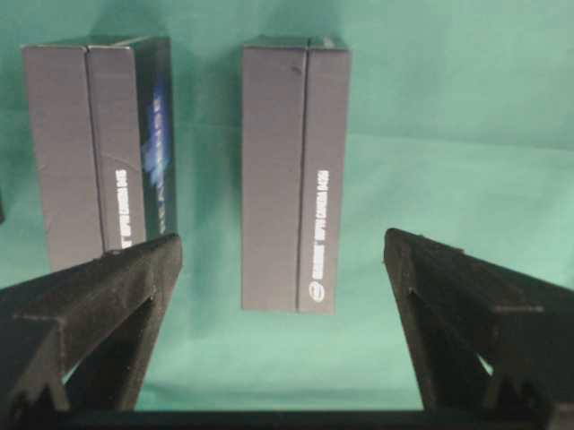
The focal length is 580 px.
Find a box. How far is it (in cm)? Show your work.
Position in the image: (296, 78)
Endpoints: (242, 174), (341, 175)
Size in pixels = √((341 - 242)² + (175 - 174)²) = 99 px
Actual size ≈ 5.1 cm
Depth = focal length · actual size / size in pixels = 580 · 5.1 / 99 = 29.9 cm
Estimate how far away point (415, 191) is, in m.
0.392
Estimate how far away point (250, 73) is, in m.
0.278
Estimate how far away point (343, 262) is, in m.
0.412
